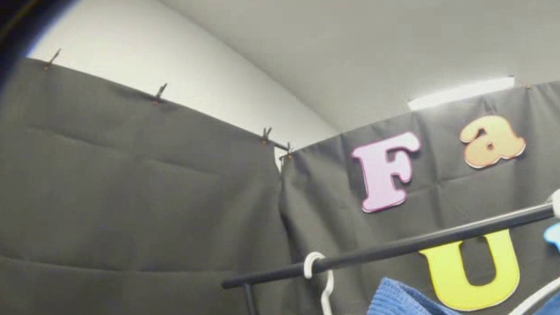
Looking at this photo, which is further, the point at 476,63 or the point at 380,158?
the point at 476,63

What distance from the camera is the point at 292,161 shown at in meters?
1.42

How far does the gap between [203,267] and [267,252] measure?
28.9 centimetres

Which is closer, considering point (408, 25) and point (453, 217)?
point (453, 217)

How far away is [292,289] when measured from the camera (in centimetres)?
99.8

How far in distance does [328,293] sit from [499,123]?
1007 mm

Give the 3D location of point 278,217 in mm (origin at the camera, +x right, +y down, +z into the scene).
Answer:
(-12, 283, 1221)

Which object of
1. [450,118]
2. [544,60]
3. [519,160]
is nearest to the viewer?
[519,160]

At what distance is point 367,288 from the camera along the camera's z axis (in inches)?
33.43

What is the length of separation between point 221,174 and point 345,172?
511 mm

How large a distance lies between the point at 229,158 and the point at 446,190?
0.89m

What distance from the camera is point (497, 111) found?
2.996 ft

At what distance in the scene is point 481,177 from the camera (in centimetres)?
80.0

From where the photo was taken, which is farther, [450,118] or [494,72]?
[494,72]

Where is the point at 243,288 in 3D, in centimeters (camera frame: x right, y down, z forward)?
(-6.9, 21.6, 40.5)

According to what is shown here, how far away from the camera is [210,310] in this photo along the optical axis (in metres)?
0.76

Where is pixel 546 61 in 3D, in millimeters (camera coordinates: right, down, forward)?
(2018, -1145, 1580)

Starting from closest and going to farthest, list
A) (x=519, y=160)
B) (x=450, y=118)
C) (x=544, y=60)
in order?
(x=519, y=160) → (x=450, y=118) → (x=544, y=60)

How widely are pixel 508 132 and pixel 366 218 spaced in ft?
2.18

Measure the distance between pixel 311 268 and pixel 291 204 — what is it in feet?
2.97

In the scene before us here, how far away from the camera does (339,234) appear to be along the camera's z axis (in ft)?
3.36

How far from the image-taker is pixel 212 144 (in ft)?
4.10

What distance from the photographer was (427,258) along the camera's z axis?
759 millimetres
